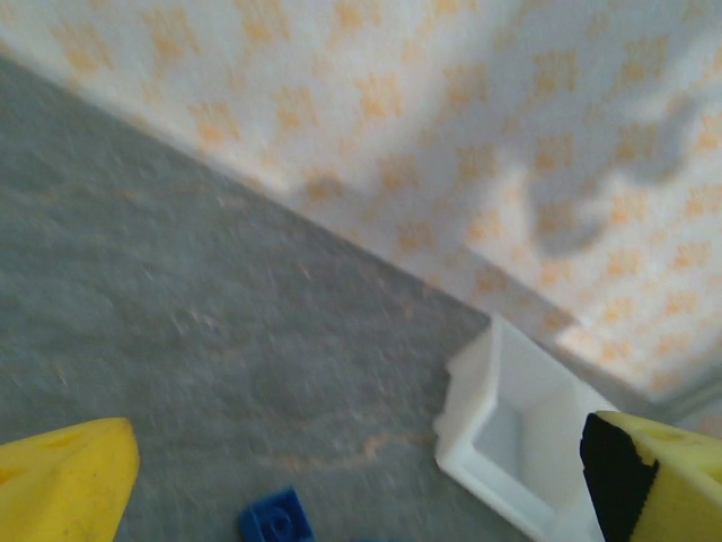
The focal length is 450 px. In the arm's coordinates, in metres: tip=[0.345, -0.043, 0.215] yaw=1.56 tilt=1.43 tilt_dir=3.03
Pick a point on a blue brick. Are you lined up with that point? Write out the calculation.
Blue brick: pixel (274, 522)
Spot straight below the gripper: below the image
Gap right in the image ≈ 0.063 m
Gap up in the image ≈ 0.067 m
Image right, in the arm's axes = (cos(yaw), sin(yaw)) = (cos(1.56), sin(1.56)) = (0.011, 1.000)
Image up, in the arm's axes = (-sin(yaw), cos(yaw)) = (-1.000, 0.011)
Move = gap right × image right + gap up × image up = 0.063 × (0.011, 1.000) + 0.067 × (-1.000, 0.011) = (-0.066, 0.064) m
Target = tip + move = (0.345, -0.043) + (-0.066, 0.064) = (0.279, 0.021) m
Length of the move = √((-0.066)² + 0.064²) = 0.092 m
Lined up (within 0.02 m)? 0.092 ≥ 0.02, so no
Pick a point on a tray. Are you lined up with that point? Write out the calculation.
Tray: pixel (464, 407)
Spot straight below the gripper: below the image
Gap right in the image ≈ 0.212 m
Gap up in the image ≈ 0.191 m
Image right, in the arm's axes = (cos(yaw), sin(yaw)) = (cos(1.56), sin(1.56)) = (0.011, 1.000)
Image up, in the arm's axes = (-sin(yaw), cos(yaw)) = (-1.000, 0.011)
Move = gap right × image right + gap up × image up = 0.212 × (0.011, 1.000) + 0.191 × (-1.000, 0.011) = (-0.189, 0.214) m
Target = tip + move = (0.345, -0.043) + (-0.189, 0.214) = (0.156, 0.171) m
Length of the move = √((-0.189)² + 0.214²) = 0.286 m
Lined up (within 0.02 m)? 0.286 ≥ 0.02, so no
